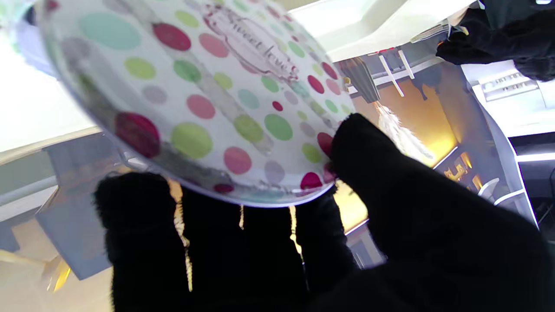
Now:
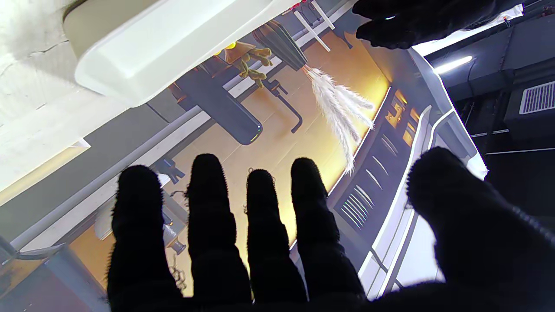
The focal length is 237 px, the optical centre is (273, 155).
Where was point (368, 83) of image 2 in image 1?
[434, 135]
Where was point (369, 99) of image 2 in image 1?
[432, 150]
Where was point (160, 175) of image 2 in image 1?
hidden
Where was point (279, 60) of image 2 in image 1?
[355, 90]
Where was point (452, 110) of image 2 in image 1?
[522, 190]
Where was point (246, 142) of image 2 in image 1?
hidden
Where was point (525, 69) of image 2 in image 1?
out of view
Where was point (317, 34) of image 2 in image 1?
[395, 79]
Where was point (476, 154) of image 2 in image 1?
hidden
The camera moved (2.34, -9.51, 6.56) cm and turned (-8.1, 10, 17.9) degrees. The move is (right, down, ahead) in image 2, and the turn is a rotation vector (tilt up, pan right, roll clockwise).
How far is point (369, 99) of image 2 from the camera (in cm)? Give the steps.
Same point in image 1: (432, 150)
Lens distortion: small
Without the rotation = (432, 150) rotated by (8.1, -10, -17.9) degrees = (368, 79)
Shift in y = 79 - 99 = -20 px
Pixels from centre = 79 - 155 = -76 px
Depth = (focal length × move down - pixels from centre × move ahead) / shift = (237 × (-9.51) - (-76) × 6.56) / (-20) = (-2253.87 - (-498.56)) / (-20) = -1755.31 / (-20) = 87.8 cm
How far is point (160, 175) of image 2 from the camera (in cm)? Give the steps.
Same point in image 1: hidden, so can't triangulate
Depth ≈ 47.6 cm
